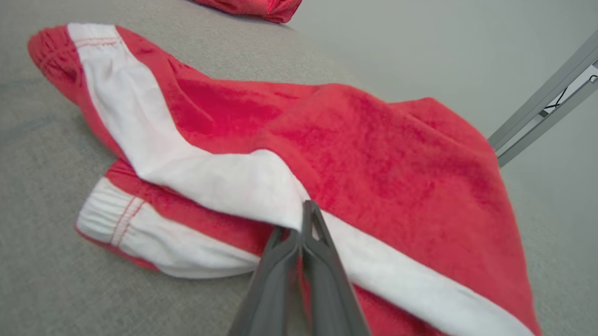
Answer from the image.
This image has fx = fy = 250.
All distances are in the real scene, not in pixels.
pixel x=208, y=42 / pixel x=453, y=81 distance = 50 cm
pixel x=73, y=161 range from camera = 12 cm
pixel x=554, y=34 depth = 40 cm
farther from lens, pixel x=472, y=6 or pixel x=208, y=42 = pixel x=472, y=6
